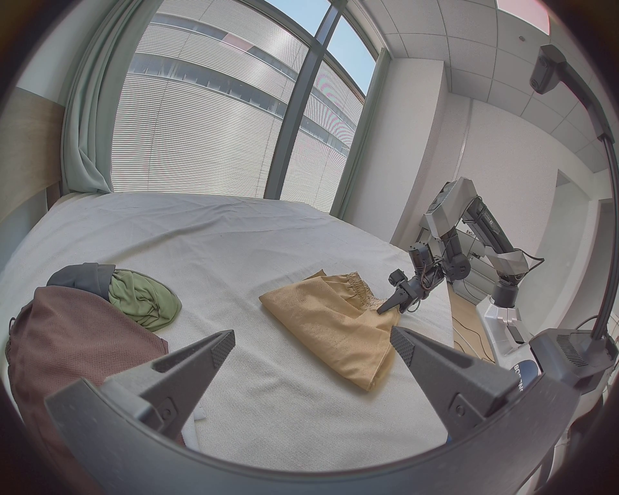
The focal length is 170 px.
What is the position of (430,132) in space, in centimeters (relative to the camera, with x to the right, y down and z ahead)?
(147.5, -139.6, 149.2)

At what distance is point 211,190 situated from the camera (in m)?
1.114

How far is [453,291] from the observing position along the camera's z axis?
6.125ft

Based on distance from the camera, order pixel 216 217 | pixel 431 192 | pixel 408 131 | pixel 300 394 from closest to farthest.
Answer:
pixel 300 394 → pixel 216 217 → pixel 408 131 → pixel 431 192

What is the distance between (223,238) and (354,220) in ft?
6.336

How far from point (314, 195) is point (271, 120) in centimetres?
96.0

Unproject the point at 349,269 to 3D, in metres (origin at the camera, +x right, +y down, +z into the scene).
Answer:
(0.142, 0.075, 0.575)

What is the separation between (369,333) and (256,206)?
0.987 metres

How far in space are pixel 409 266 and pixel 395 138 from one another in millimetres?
1775

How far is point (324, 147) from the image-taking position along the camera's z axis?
168.1 centimetres

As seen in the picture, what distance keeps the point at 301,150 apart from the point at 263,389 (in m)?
1.755

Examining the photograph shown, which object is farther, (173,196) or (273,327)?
(173,196)

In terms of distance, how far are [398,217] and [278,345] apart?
206.9 cm

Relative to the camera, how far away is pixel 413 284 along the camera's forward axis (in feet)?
1.119

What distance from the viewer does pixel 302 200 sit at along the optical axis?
183.3 centimetres

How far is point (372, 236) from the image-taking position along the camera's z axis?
1.229 metres

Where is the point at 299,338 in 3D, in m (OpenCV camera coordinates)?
(-0.017, 0.151, 0.257)

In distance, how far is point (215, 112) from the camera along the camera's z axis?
84.5 cm

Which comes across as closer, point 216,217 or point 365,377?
point 365,377

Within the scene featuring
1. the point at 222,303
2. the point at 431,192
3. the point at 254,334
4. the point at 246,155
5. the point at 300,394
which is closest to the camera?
the point at 300,394

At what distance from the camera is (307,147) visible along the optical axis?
1.536 metres

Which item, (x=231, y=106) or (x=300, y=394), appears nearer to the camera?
(x=300, y=394)

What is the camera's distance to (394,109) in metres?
1.597
